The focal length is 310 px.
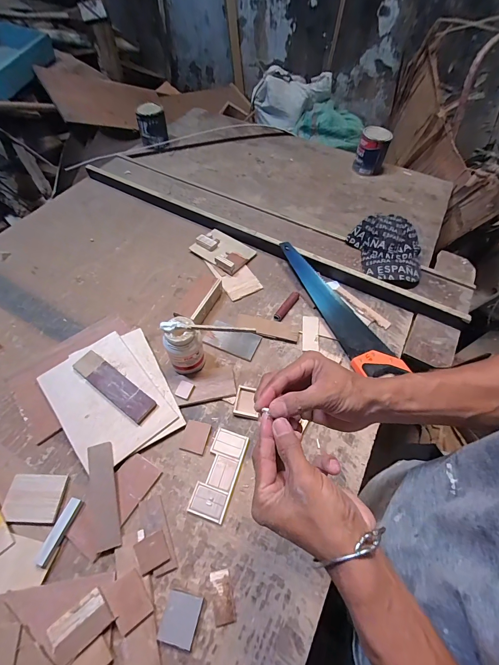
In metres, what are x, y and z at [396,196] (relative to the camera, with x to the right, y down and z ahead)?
(0.555, -0.515, 1.160)

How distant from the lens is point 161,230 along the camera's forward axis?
101.0 centimetres

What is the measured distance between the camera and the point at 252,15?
80.36 inches

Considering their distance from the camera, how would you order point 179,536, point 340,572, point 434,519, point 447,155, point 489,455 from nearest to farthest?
point 340,572
point 489,455
point 434,519
point 179,536
point 447,155

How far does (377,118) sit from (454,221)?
1.123 m

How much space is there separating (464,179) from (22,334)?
159.6cm

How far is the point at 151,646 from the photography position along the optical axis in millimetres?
453

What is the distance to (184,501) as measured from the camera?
0.565m

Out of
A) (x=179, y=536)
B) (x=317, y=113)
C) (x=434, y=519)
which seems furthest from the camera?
(x=317, y=113)

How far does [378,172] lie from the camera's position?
1.206 metres

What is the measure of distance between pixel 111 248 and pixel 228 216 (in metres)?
0.391

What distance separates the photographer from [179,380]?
0.686 m

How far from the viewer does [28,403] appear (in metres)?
0.653

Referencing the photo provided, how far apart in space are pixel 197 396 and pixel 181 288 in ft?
1.099

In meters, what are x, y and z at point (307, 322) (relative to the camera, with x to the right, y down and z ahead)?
(0.150, -0.027, 0.793)

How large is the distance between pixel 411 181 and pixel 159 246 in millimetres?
1009

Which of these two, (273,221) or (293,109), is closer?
(273,221)

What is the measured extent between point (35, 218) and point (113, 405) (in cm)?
81.9

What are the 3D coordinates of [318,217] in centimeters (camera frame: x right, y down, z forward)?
(24.2, -40.5, 107.2)

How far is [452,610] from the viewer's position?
246 mm

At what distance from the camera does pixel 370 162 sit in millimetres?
1159

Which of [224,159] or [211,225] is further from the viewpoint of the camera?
[224,159]

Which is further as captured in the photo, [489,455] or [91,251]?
[91,251]
